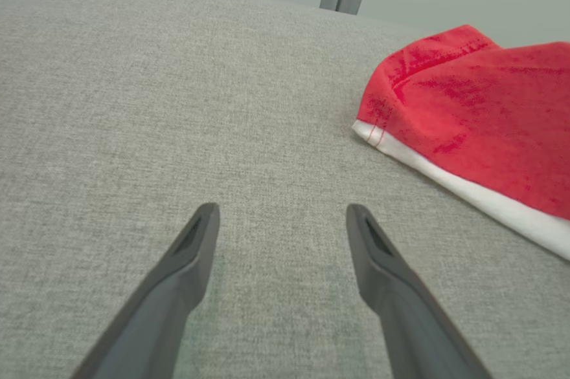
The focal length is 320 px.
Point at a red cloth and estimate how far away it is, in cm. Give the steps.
Position in the image: (550, 121)
Edges: (517, 200), (569, 43)
Apparent size = sqrt((569 - 517)**2 + (200 - 43)**2) = 165 px
True size ~ 7.7 cm
Depth = focal length * true size / apparent size = 320 * 7.7 / 165 = 14.9 cm
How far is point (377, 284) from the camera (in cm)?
7.8
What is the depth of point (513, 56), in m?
0.153
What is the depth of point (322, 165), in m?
0.158
